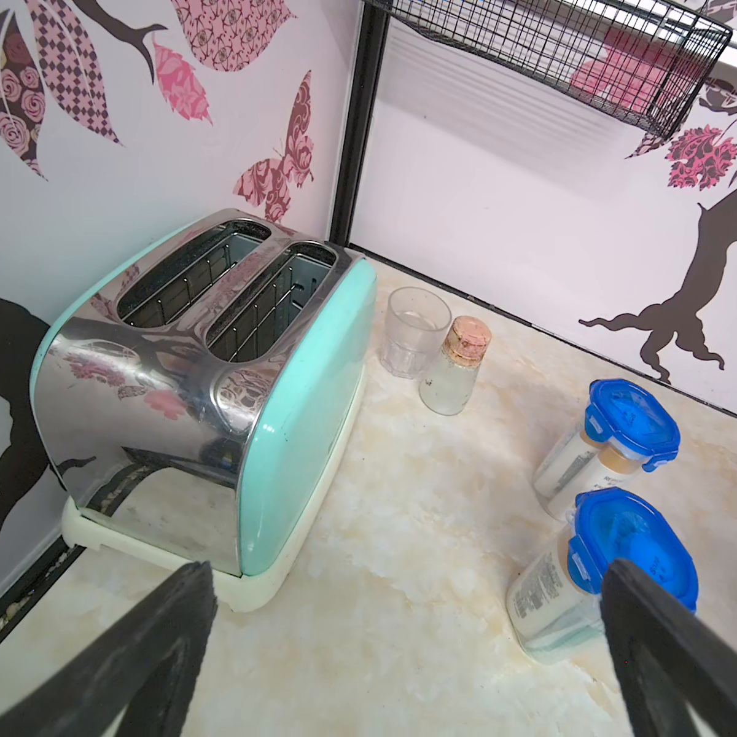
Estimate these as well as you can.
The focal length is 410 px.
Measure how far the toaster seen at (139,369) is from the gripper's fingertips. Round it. roughly 9 inches
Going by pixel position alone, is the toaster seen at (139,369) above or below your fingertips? above
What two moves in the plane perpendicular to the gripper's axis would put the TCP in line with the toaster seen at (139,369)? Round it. left: 6 inches, then down: 1 inch
